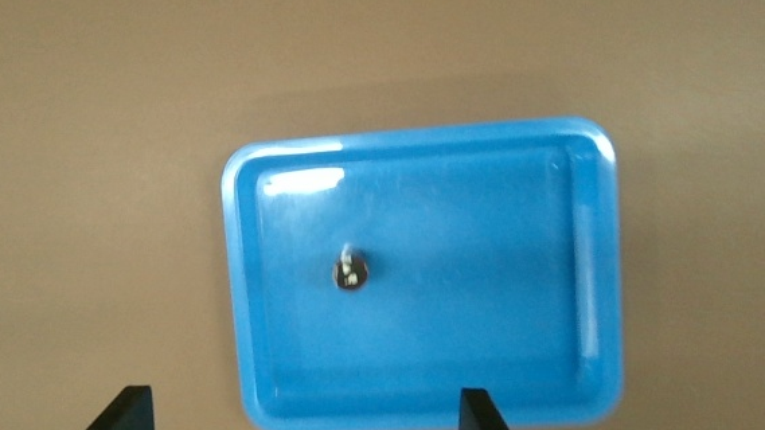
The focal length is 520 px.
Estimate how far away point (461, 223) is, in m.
0.47
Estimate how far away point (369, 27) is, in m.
0.46
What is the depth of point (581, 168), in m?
0.45
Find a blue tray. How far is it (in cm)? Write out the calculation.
Location: (483, 227)
Edge pixels: (232, 289), (618, 267)
Apparent size = sqrt((618 - 232)^2 + (289 - 267)^2) = 387 px
True size ≈ 33.2 cm
Depth = focal length * true size / apparent size = 520 * 33.2 / 387 = 44.6 cm
